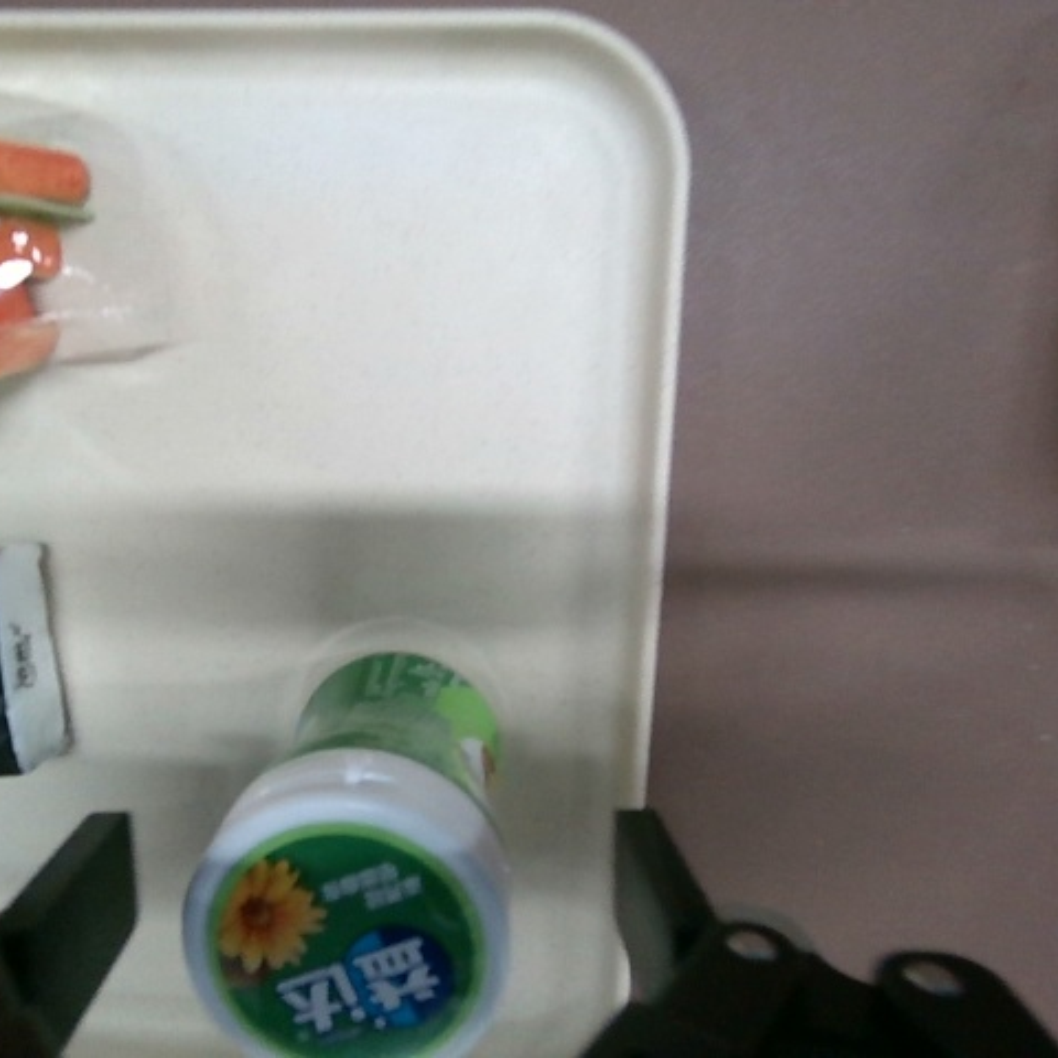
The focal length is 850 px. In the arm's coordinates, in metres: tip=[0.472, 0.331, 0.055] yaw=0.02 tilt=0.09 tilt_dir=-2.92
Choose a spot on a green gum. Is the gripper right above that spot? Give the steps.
Green gum: at (362, 904)
Where the gripper would land: (381, 822)
Gap right in the picture ≈ 0.000 m
Gap up in the picture ≈ -0.004 m
Picture right, in the arm's axes = (cos(yaw), sin(yaw)) = (cos(0.02), sin(0.02)) = (1.000, 0.020)
Picture up, in the arm's axes = (-sin(yaw), cos(yaw)) = (-0.020, 1.000)
Move = gap right · picture right + gap up · picture up = 0.000 · (1.000, 0.020) + (-0.004) · (-0.020, 1.000) = (0.000, -0.004) m
Goal = tip + move = (0.472, 0.331) + (0.000, -0.004) = (0.472, 0.327) m
Distance to move = √(0.000² + (-0.004)²) = 0.004 m
Lined up (within 0.02 m)? 0.004 < 0.02, so yes
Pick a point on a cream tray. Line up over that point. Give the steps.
Cream tray: at (384, 331)
Where the gripper would land: (381, 822)
Gap right in the picture ≈ -0.006 m
Gap up in the picture ≈ 0.092 m
Picture right, in the arm's axes = (cos(yaw), sin(yaw)) = (cos(0.02), sin(0.02)) = (1.000, 0.020)
Picture up, in the arm's axes = (-sin(yaw), cos(yaw)) = (-0.020, 1.000)
Move = gap right · picture right + gap up · picture up = -0.006 · (1.000, 0.020) + 0.092 · (-0.020, 1.000) = (-0.008, 0.092) m
Goal = tip + move = (0.472, 0.331) + (-0.008, 0.092) = (0.464, 0.423) m
Distance to move = √((-0.008)² + 0.092²) = 0.092 m
Already lined up (within 0.02 m)? 0.092 ≥ 0.02, so no
